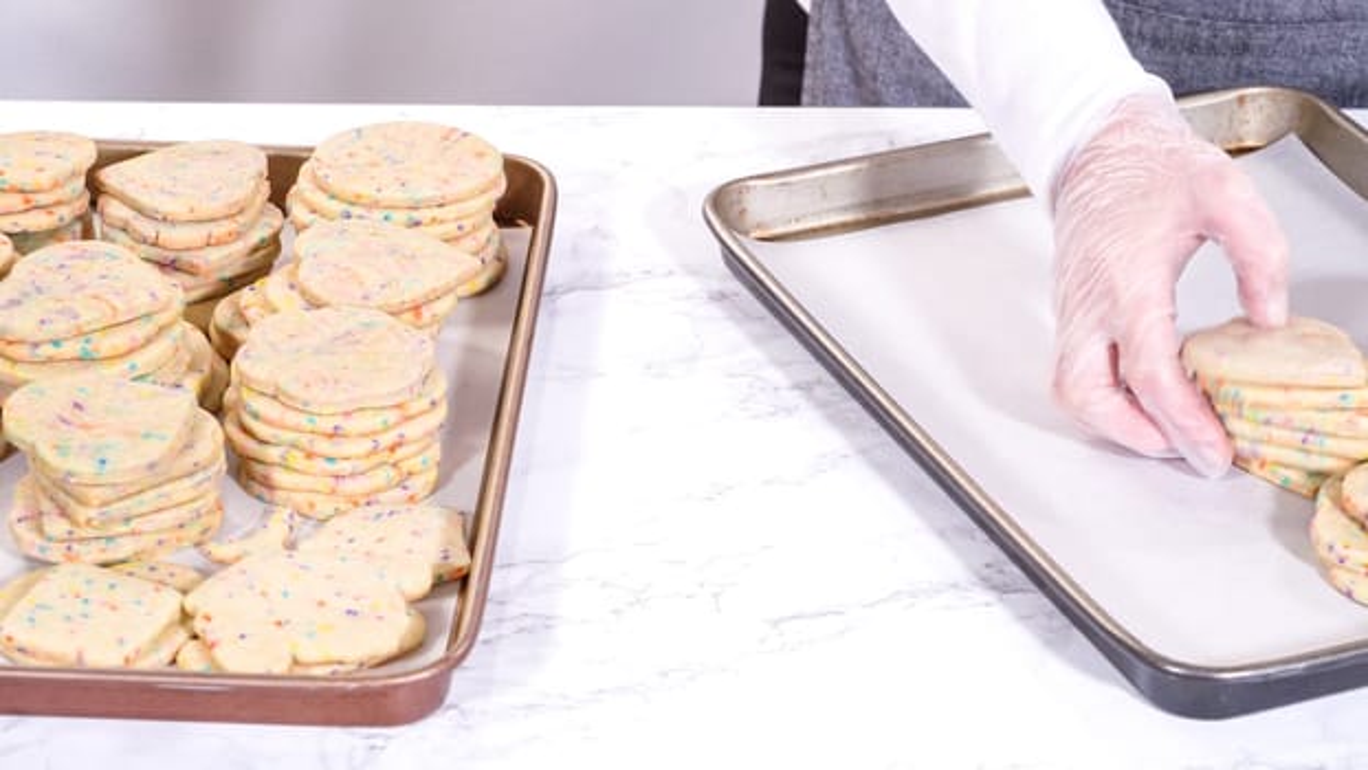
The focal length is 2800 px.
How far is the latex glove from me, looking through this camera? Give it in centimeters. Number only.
115.5
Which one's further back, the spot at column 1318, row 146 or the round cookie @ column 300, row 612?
spot at column 1318, row 146
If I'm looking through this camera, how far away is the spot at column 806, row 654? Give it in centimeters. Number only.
105.8
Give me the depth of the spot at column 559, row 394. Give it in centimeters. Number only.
120.8
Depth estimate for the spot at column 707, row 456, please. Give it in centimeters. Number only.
117.1
